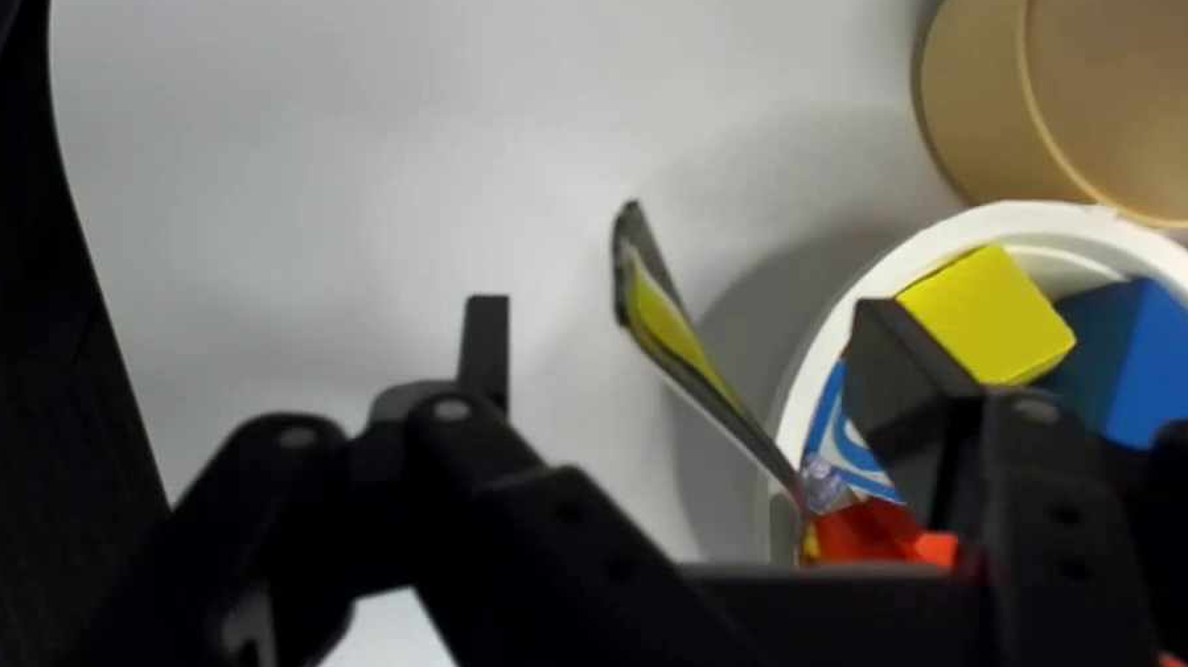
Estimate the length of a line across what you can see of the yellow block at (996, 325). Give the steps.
Real size ~ 3.3 cm
Edge pixels: (944, 266), (1040, 375)
Size in pixels = sqrt((1040 - 944)**2 + (375 - 266)**2) = 145 px
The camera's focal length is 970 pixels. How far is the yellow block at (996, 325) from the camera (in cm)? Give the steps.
Distance from the camera = focal length * real size / size in pixels = 970 * 3.3 / 145 = 22.1 cm
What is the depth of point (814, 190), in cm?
29.6
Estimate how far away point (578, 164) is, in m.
0.281
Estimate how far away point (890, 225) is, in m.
0.300
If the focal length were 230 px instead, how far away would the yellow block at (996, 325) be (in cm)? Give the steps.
Distance from the camera = focal length * real size / size in pixels = 230 * 3.3 / 145 = 5.2 cm
